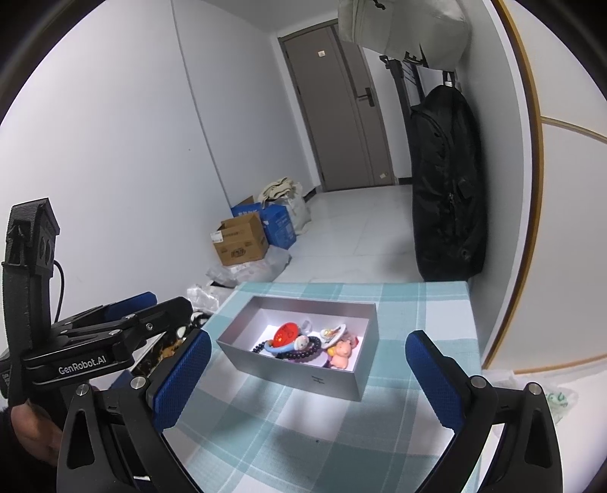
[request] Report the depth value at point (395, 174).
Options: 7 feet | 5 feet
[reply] 7 feet
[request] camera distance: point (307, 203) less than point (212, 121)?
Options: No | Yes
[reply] No
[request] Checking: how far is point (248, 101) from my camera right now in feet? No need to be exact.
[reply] 5 feet
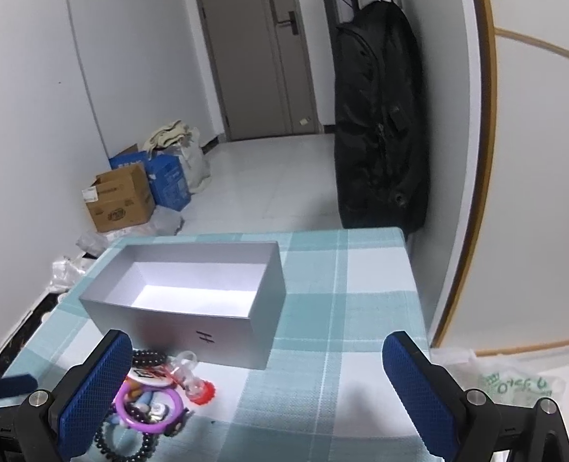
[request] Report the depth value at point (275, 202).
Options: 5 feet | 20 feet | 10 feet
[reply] 5 feet
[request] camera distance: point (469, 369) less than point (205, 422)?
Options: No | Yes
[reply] No
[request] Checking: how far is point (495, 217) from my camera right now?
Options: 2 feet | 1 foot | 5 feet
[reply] 1 foot
